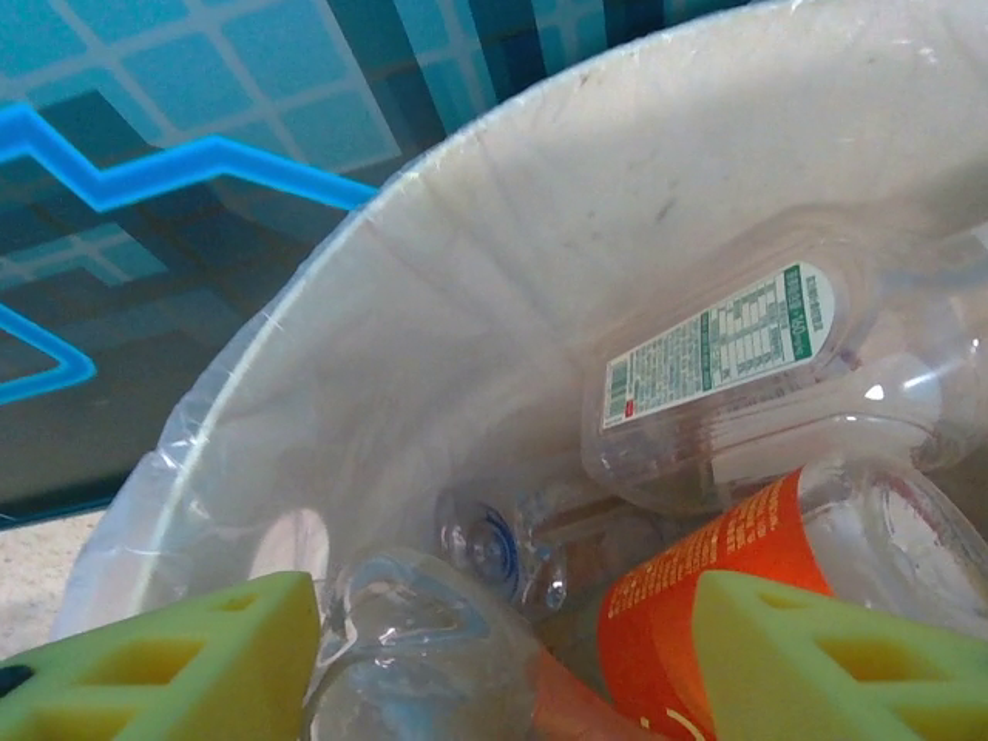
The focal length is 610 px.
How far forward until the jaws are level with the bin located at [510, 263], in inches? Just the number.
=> 3.7
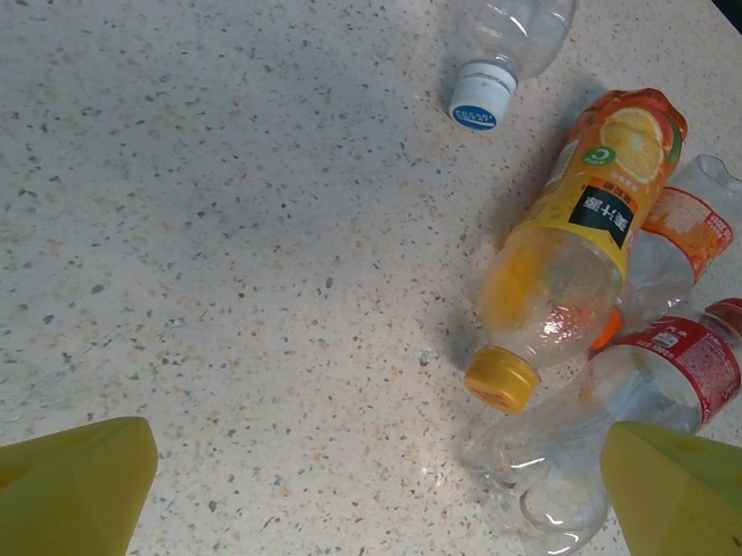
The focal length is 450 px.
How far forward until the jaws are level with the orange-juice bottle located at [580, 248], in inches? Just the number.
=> 5.1
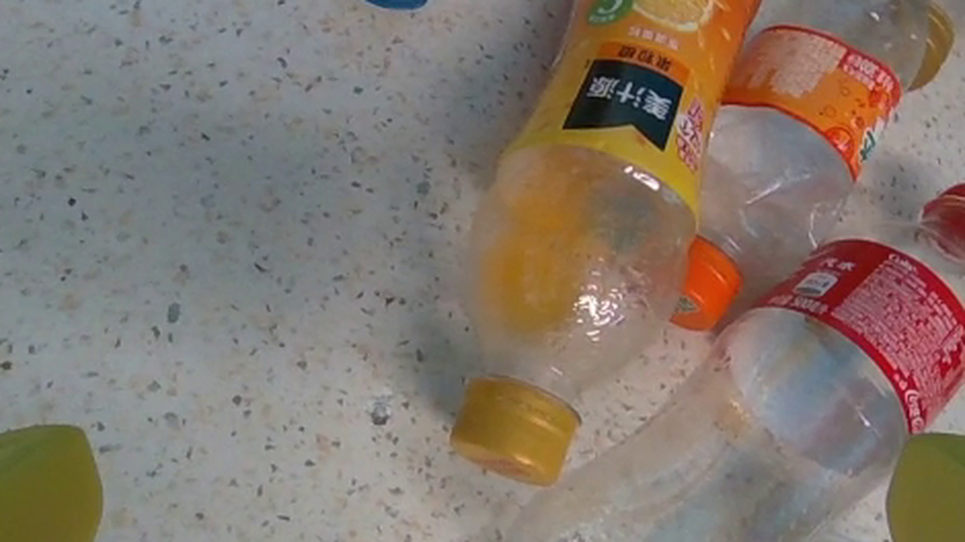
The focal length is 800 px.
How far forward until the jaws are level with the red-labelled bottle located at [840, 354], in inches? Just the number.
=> 4.5
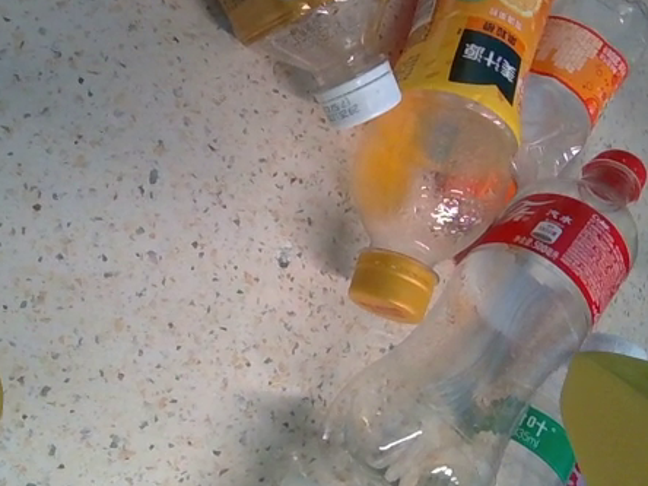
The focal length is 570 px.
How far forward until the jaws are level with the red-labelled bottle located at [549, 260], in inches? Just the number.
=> 5.3
